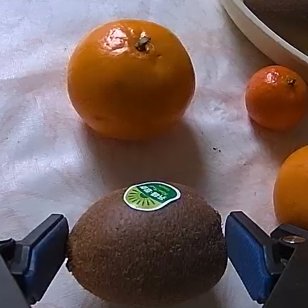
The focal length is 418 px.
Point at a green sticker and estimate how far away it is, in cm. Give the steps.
Pixel: (151, 195)
Edge pixels: (123, 196), (180, 196)
Size in the image = 180 - 123 = 57 px
Physical size ~ 2.0 cm
Distance from the camera = focal length * physical size / size in the image = 418 * 2.0 / 57 = 14.7 cm
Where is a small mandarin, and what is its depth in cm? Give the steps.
Pixel: (277, 98)
Edge pixels: (276, 65), (276, 131)
Size in the image = 131 - 65 = 66 px
Physical size ~ 3.7 cm
Distance from the camera = focal length * physical size / size in the image = 418 * 3.7 / 66 = 23.4 cm
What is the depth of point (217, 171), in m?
0.216
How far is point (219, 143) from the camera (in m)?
0.225
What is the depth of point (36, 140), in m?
0.205
